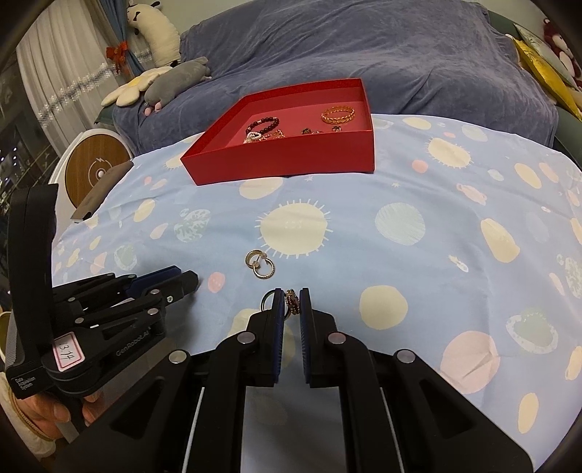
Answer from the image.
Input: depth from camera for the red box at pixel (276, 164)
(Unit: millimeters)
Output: Depth: 240 mm.
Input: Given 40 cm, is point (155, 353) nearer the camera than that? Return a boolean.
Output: True
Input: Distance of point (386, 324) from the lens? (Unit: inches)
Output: About 5 in from the camera.
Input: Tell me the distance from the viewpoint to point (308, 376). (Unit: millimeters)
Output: About 67 mm.
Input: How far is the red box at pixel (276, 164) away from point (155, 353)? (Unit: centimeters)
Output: Around 23 cm.
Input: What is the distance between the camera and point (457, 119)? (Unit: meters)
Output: 0.53 m from the camera.
